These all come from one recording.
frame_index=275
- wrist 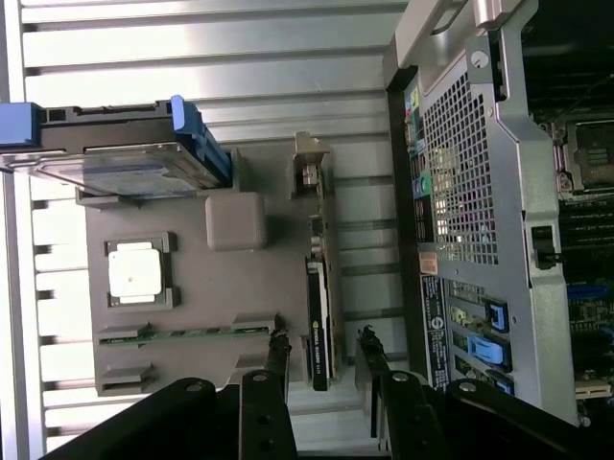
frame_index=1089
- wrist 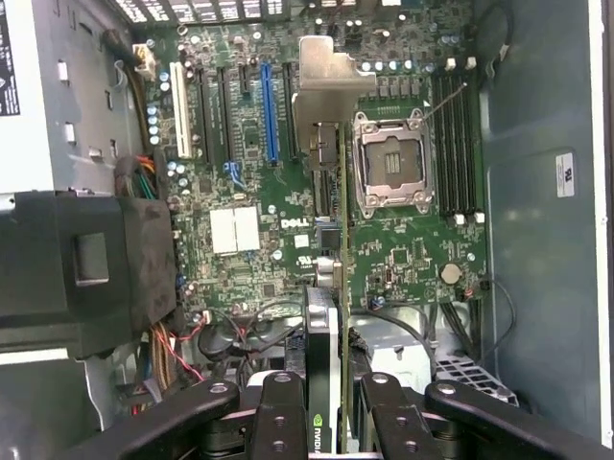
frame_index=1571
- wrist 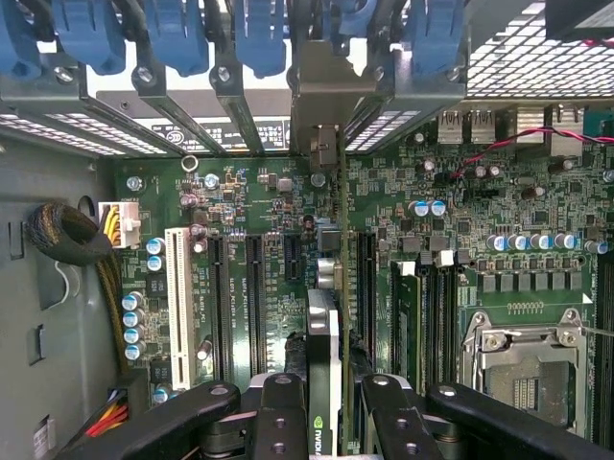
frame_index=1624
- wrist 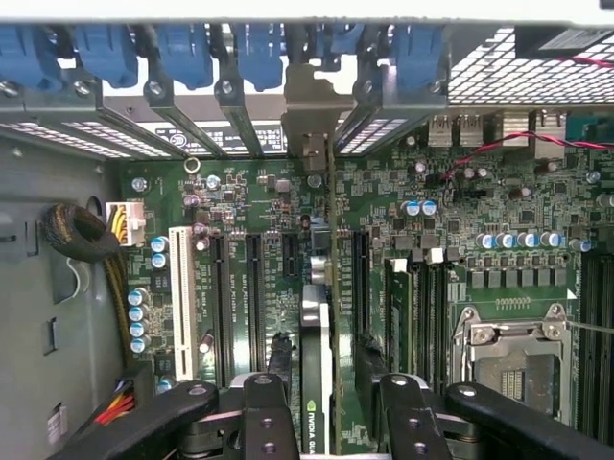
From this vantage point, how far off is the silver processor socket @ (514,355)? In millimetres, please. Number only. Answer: 230
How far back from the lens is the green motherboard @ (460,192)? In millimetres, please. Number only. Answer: 221
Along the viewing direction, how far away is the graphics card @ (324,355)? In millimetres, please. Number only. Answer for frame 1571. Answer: 132
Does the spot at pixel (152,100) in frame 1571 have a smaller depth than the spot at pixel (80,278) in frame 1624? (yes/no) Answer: yes
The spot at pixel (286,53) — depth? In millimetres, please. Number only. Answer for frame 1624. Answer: 105
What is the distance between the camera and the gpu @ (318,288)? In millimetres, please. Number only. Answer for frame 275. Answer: 254
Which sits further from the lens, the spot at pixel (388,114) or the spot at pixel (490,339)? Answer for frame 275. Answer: spot at pixel (388,114)
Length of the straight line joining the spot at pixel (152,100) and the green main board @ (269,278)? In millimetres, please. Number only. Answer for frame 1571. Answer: 126
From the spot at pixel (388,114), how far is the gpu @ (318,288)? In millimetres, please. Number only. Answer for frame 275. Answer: 180
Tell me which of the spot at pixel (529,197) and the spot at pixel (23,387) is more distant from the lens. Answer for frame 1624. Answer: spot at pixel (529,197)
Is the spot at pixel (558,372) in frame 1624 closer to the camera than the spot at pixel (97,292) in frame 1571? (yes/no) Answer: no
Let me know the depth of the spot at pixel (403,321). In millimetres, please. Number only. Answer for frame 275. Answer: 335
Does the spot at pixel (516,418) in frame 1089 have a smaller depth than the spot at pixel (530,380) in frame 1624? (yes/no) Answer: yes
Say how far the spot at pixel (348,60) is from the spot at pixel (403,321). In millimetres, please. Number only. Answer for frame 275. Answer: 240
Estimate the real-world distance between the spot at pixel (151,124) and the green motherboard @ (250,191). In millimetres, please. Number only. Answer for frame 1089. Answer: 111
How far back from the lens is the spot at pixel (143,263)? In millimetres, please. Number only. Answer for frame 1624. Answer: 216
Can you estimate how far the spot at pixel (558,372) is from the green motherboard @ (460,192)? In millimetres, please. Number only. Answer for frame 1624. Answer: 130
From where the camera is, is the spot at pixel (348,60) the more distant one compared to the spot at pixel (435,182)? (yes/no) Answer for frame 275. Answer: yes
